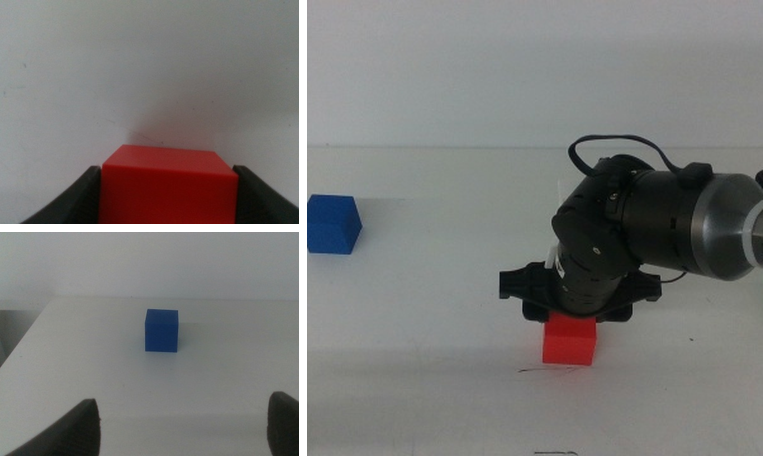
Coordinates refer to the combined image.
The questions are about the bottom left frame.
**Question:** How wide should I open the fingers to get around the blue cube at pixel x=162, y=330? [meters]
**Answer:** 0.050

**Question:** Guess how far the blue cube at pixel x=162, y=330 is from the lens. [meters]
**Answer:** 0.415

